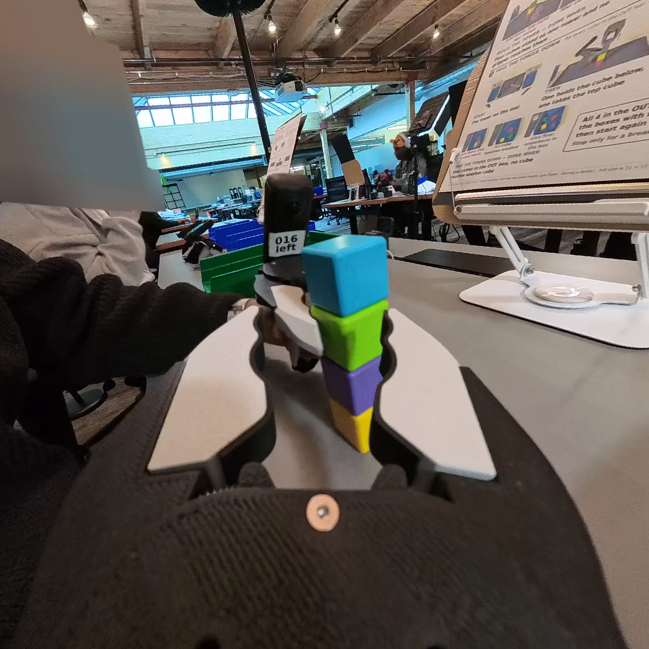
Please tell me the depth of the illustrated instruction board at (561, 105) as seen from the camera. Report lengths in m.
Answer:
0.282m.
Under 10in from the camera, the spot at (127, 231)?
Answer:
No.
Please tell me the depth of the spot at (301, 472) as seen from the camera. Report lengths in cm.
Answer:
22.3cm.
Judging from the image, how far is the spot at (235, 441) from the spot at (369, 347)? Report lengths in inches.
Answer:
5.2in.
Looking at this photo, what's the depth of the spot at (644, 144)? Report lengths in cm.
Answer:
23.0cm.
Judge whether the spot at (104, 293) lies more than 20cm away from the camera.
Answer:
Yes.
